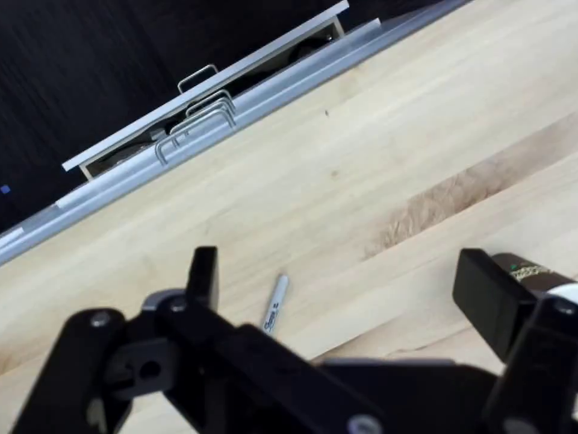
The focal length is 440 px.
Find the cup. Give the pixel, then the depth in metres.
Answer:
[533,273], 0.460 metres

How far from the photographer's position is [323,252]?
0.50 m

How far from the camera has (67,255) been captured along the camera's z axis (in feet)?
1.51

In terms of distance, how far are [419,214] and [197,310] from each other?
0.42m

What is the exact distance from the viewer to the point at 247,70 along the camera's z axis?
1041 mm

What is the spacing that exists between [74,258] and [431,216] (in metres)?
0.39

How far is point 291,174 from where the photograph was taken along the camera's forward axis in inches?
18.30

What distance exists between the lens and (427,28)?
0.44m

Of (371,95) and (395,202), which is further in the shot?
(395,202)

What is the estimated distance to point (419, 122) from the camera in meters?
0.47

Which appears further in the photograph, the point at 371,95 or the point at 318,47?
the point at 318,47

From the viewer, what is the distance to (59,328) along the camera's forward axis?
485 millimetres

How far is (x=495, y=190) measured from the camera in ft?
1.64

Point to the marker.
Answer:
(276,304)

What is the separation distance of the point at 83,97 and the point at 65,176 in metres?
0.24

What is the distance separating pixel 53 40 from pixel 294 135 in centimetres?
106.8

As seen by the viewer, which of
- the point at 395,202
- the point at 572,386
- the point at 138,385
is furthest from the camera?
the point at 395,202

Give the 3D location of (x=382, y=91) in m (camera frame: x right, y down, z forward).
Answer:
(0.093, -0.126, 0.452)

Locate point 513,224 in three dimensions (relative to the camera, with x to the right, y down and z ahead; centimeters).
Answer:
(24.9, 0.9, 51.5)
